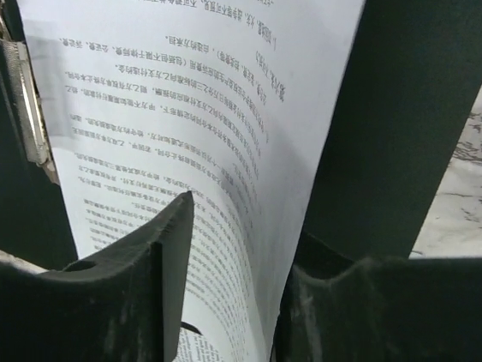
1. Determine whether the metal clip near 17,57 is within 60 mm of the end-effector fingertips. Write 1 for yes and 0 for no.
0
